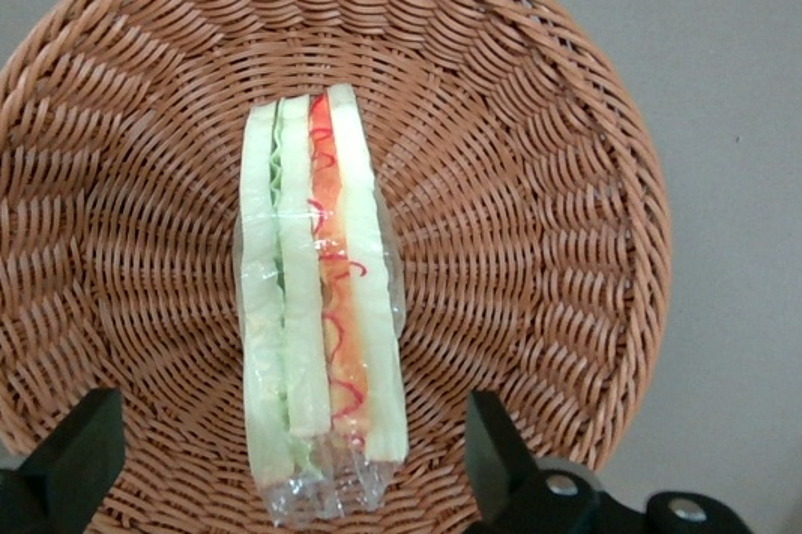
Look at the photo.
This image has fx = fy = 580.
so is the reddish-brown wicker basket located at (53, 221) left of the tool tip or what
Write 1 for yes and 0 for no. 1
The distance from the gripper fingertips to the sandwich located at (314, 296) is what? 3.5 centimetres
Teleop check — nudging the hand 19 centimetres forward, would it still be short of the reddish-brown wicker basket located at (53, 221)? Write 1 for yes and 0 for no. 0
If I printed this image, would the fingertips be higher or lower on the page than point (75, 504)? higher
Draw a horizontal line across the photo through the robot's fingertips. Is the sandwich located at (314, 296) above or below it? above
